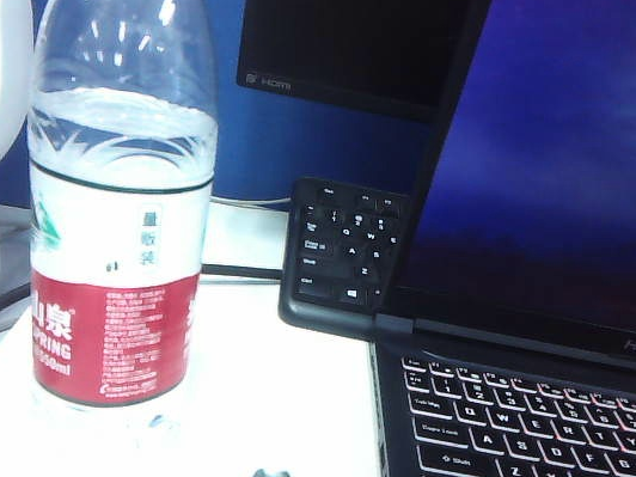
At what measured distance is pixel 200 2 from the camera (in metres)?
0.19

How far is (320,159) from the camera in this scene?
54.8 cm

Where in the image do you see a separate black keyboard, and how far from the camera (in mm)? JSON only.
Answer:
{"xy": [338, 251], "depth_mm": 395}

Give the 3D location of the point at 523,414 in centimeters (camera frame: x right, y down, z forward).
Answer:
(10.6, 9.1, 27.6)

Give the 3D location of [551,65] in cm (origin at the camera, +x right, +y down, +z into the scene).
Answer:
(11.1, -8.2, 26.2)

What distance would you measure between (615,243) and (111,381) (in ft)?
0.87

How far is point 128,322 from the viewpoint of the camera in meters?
0.20

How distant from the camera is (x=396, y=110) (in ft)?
1.32

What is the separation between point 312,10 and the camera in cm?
37.2

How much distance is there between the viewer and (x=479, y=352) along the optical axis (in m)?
0.32

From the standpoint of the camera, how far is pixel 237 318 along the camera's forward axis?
1.161 feet

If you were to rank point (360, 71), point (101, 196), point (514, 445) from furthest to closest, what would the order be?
1. point (360, 71)
2. point (514, 445)
3. point (101, 196)

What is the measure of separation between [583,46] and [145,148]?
20.6cm

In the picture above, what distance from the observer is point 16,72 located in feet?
1.19

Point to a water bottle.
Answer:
(117, 209)

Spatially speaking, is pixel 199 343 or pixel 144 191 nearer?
pixel 144 191

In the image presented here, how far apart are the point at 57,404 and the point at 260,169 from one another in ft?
1.20

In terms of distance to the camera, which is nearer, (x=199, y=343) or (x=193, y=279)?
(x=193, y=279)

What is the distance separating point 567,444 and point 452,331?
89 mm

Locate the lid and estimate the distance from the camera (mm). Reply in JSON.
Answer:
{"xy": [566, 150], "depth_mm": 278}
